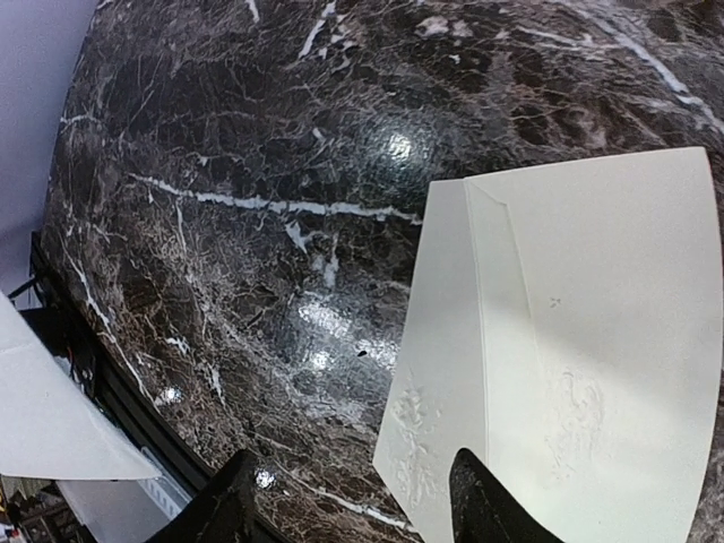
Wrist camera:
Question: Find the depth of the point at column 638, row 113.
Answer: 121 millimetres.

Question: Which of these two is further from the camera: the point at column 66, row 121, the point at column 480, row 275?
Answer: The point at column 66, row 121.

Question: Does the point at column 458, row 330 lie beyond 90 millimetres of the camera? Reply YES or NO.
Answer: YES.

